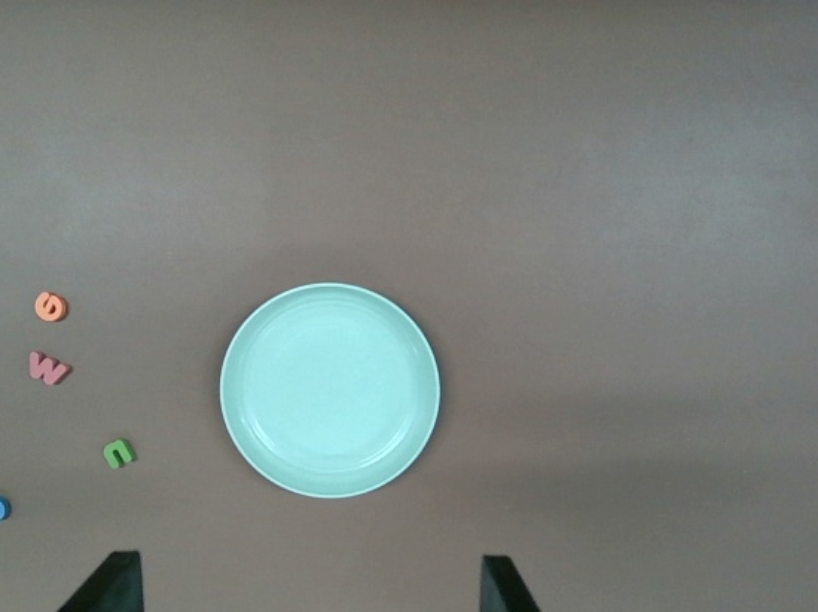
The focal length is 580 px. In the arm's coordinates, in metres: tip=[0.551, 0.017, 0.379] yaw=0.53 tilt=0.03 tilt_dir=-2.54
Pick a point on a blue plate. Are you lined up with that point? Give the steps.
Blue plate: pixel (329, 389)
Spot straight below the gripper: (350, 375)
Offset right in the picture: about -0.020 m
Offset up in the picture: about -0.014 m
Picture right, in the arm's axes = (cos(yaw), sin(yaw)) = (cos(0.53), sin(0.53)) = (0.863, 0.506)
Picture up, in the arm's axes = (-sin(yaw), cos(yaw)) = (-0.506, 0.863)
Move = offset right * picture right + offset up * picture up = -0.020 * (0.863, 0.506) + (-0.014) * (-0.506, 0.863) = (-0.010, -0.022) m
Goal = tip + move = (0.551, 0.017) + (-0.010, -0.022) = (0.541, -0.005) m
Length of the move = sqrt((-0.010)^2 + (-0.022)^2) = 0.024 m
Lined up (within 0.02 m)? 0.024 >= 0.02, so no
